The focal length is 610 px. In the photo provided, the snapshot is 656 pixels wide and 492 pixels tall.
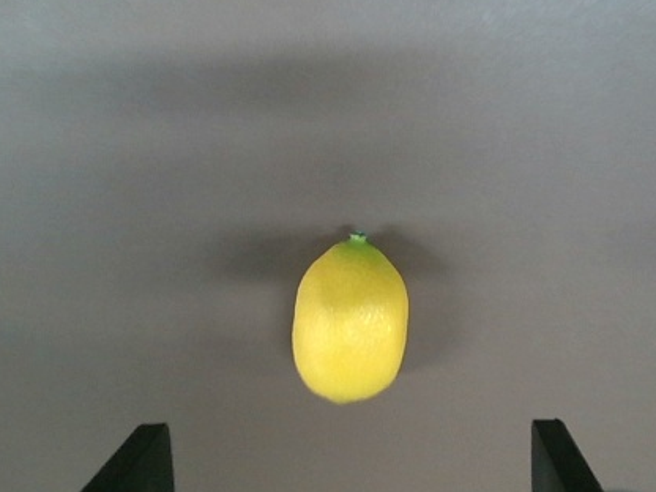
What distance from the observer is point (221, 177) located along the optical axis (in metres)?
0.348

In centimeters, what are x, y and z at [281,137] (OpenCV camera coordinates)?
(-2.5, -5.9, 33.5)

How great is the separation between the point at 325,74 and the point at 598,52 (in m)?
0.141

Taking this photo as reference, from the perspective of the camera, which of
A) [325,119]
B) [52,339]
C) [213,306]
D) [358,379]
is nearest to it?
[358,379]

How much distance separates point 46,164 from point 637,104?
0.328m

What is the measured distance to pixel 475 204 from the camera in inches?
12.95

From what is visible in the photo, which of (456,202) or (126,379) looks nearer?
(456,202)

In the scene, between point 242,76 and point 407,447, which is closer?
point 242,76

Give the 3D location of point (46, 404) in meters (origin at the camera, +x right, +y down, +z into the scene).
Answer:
(-0.180, 0.102, 0.421)

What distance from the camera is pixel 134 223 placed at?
0.367 meters

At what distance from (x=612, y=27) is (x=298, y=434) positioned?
300 mm

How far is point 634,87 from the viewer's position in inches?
11.56

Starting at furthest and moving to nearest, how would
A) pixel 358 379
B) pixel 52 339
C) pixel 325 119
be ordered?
pixel 52 339 > pixel 325 119 > pixel 358 379

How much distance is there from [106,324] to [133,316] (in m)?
0.019

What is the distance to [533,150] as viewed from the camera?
0.313 meters

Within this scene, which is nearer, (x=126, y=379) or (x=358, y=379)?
(x=358, y=379)

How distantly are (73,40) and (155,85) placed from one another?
49mm

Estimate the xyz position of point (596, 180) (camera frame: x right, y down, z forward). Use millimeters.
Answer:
(144, -35, 313)

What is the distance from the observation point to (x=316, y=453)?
400 millimetres

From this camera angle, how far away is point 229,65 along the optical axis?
326mm

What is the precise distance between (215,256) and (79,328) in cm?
10.3

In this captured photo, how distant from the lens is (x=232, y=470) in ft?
1.361

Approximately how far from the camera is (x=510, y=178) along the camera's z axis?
321mm
